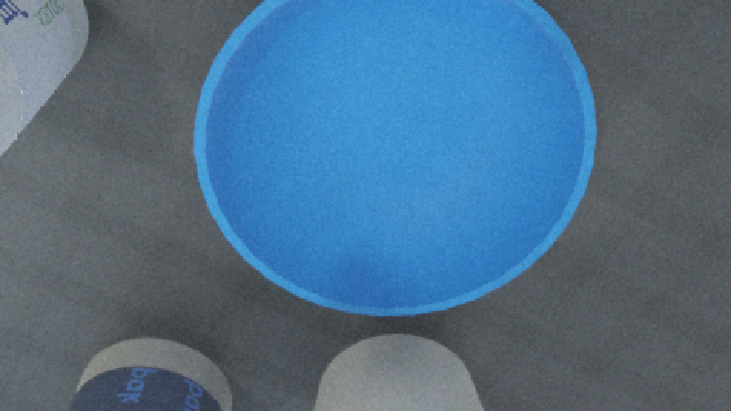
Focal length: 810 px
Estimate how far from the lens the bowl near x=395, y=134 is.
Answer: 24.8 cm
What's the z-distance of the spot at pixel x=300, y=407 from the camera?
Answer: 31.0 cm
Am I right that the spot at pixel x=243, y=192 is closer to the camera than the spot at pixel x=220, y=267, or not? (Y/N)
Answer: Y
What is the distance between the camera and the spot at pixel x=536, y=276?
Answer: 28.1 cm
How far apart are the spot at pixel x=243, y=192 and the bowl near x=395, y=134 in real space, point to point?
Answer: 4.9 cm
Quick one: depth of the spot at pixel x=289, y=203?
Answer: 25.1 cm
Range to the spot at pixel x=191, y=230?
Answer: 26.9 cm
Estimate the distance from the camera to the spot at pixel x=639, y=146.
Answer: 25.6 cm
